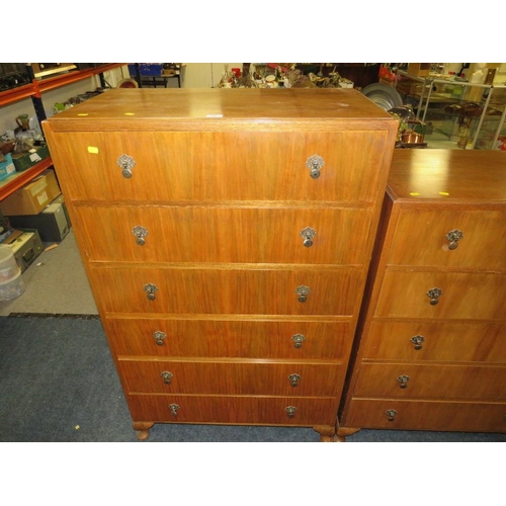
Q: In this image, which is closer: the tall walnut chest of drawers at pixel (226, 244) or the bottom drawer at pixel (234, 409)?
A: Pretty sure it's the tall walnut chest of drawers.
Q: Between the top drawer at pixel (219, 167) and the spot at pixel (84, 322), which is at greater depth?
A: That's the spot at pixel (84, 322).
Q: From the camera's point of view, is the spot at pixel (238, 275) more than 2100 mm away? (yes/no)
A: No.
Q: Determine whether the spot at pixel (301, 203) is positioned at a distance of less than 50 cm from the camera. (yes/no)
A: No.
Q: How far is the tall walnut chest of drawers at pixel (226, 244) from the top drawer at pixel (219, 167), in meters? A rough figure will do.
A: Straight line: 0.21 m.
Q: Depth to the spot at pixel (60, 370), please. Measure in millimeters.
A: Depth: 1861 mm.
